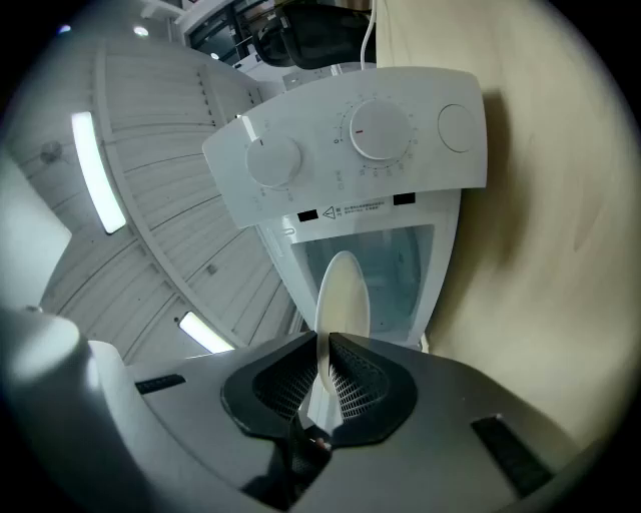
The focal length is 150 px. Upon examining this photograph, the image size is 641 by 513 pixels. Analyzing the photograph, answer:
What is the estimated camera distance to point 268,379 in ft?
0.184

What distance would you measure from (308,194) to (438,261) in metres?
0.164

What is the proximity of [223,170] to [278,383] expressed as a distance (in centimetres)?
16.8

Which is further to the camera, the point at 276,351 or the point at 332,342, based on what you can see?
the point at 332,342

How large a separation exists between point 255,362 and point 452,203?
19.8 cm

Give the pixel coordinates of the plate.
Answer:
(342,296)

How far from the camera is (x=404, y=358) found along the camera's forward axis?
60mm

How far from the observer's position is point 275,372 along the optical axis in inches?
2.41

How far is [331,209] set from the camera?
151 mm

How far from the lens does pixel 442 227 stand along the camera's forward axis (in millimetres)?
134

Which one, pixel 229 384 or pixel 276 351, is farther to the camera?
pixel 276 351

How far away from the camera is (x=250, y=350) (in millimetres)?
69

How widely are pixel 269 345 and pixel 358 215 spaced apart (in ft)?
0.439

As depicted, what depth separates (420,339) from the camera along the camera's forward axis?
0.256 meters

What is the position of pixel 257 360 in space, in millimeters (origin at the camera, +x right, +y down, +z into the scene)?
(-31, 50, 61)

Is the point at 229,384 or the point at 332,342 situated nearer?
the point at 229,384

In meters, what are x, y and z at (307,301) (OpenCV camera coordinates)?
(-0.023, 0.073, 0.238)

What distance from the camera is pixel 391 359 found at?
0.061 m
